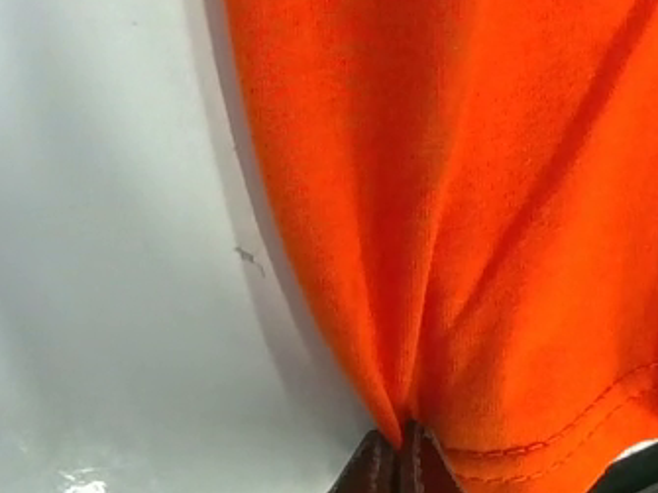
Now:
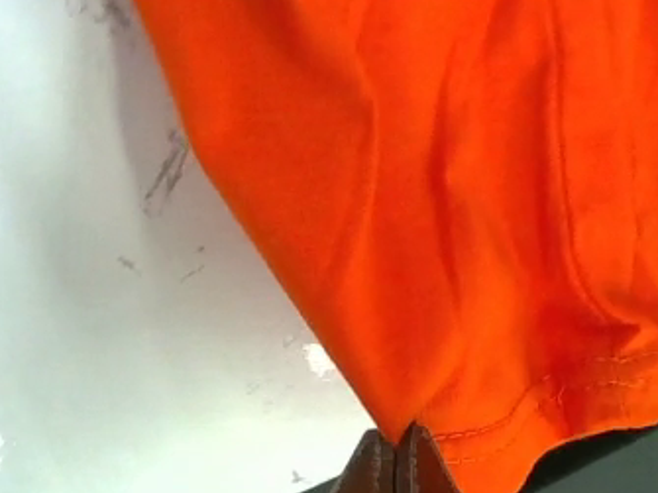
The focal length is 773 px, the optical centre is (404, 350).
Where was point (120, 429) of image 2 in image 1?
[214, 473]
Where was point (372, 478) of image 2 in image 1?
on the gripper
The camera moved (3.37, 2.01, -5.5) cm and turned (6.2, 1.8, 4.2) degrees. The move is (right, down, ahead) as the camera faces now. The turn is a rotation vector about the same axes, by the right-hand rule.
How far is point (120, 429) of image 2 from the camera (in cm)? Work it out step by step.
Match in image 1: (214, 473)
Lens distortion: small
Without the rotation = (214, 473) rotated by (-6.2, -1.8, -4.2) degrees = (196, 577)
Shift in y = 577 − 429 = 148 px
Pixels from centre = 577 − 350 = 227 px
Depth = (focal length × move down − pixels from centre × move ahead) / shift = (773 × 2.01 − 227 × (-5.5)) / 148 = (1553.73 − (-1248.5)) / 148 = 2802.23 / 148 = 18.9 cm
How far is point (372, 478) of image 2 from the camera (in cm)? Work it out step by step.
Match in image 1: it moves with the camera, so can't triangulate
Estimated depth ≈ 11.4 cm
